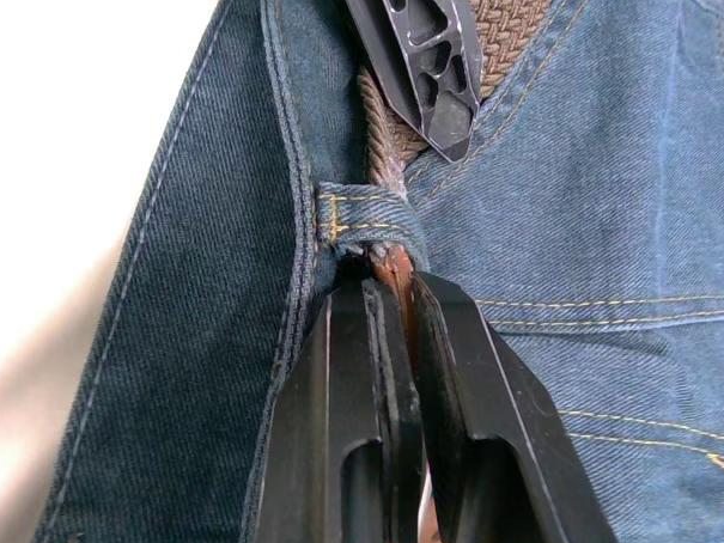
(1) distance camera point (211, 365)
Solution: 3.6 inches
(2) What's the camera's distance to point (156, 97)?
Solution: 4.1 inches
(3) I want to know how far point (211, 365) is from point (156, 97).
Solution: 2.4 inches
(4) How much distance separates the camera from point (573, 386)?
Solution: 4.8 inches
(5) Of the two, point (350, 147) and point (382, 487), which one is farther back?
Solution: point (350, 147)
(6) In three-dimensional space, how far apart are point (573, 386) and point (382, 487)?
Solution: 3.2 inches
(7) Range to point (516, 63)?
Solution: 5.3 inches
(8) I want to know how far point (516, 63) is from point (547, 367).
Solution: 3.4 inches
